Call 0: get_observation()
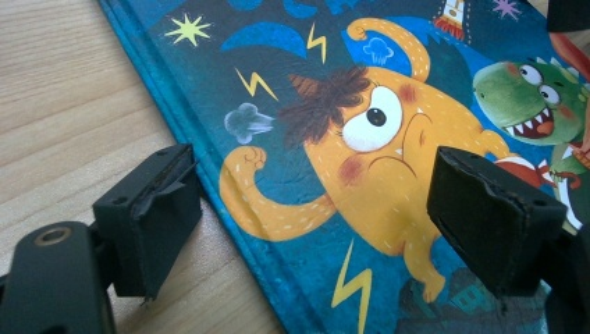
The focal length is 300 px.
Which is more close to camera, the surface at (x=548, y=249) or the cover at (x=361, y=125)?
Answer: the surface at (x=548, y=249)
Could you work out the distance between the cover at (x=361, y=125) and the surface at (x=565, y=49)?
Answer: 14.8 cm
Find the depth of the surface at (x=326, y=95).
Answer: 11.3 cm
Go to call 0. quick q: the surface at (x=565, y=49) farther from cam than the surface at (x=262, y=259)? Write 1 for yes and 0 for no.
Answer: 1
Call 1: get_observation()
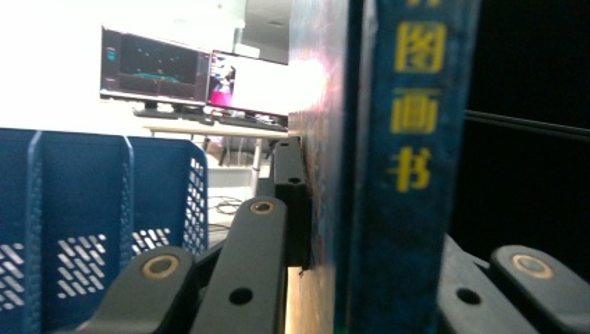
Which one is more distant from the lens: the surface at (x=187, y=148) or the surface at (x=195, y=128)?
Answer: the surface at (x=195, y=128)
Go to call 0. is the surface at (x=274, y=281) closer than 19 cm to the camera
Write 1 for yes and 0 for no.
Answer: 1
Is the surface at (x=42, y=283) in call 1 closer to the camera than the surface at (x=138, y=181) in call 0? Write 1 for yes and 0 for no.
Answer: 0
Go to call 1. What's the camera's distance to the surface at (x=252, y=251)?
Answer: 6.3 cm
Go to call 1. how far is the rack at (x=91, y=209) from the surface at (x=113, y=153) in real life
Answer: 7.7 cm
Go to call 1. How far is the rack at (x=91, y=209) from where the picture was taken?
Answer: 38.0 cm
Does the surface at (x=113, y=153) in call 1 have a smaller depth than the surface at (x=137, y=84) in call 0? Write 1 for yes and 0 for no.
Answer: 0
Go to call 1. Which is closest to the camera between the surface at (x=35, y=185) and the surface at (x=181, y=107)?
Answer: the surface at (x=35, y=185)
